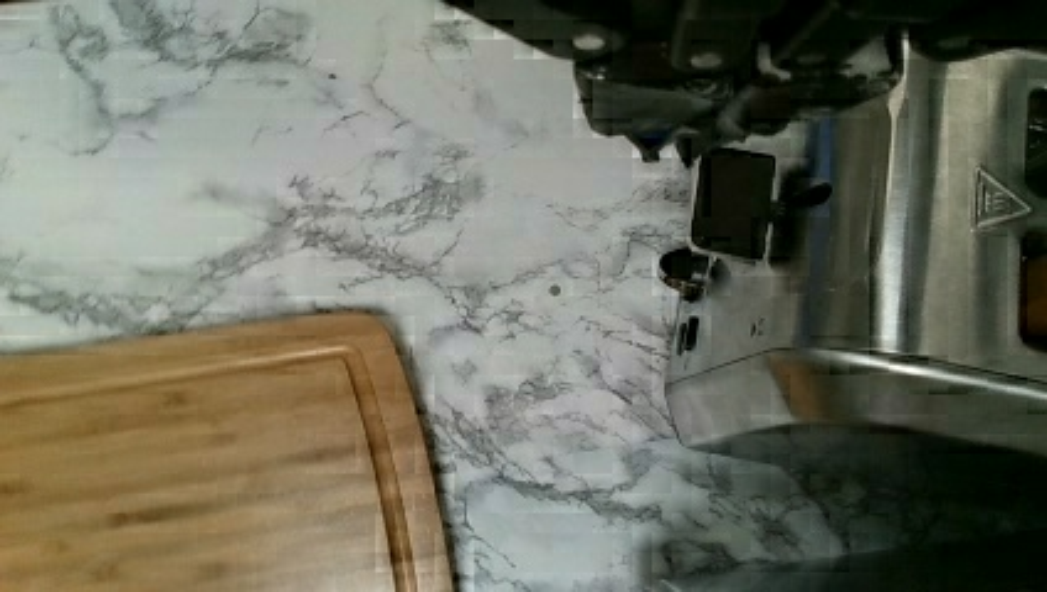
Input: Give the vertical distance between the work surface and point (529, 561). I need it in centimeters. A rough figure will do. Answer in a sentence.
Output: Relative to the work surface, the height of point (529, 561) is 0cm.
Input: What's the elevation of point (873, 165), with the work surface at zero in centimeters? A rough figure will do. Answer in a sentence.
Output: Point (873, 165) is 18cm above the work surface.
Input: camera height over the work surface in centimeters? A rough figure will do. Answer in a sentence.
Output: The camera is 40cm above the work surface.
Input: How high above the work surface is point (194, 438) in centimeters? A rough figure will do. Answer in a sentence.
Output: Point (194, 438) is 2cm above the work surface.
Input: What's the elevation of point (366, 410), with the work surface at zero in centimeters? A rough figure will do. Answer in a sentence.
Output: Point (366, 410) is 2cm above the work surface.
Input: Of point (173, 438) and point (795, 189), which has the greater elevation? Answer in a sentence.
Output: The one that's higher is point (795, 189).
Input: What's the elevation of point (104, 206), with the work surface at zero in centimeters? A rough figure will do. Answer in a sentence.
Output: Point (104, 206) is 0cm above the work surface.
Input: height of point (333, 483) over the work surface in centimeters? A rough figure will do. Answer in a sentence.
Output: Measured up from the work surface, point (333, 483) is at 2cm.
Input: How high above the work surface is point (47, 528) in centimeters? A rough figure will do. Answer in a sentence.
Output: Point (47, 528) is 2cm above the work surface.
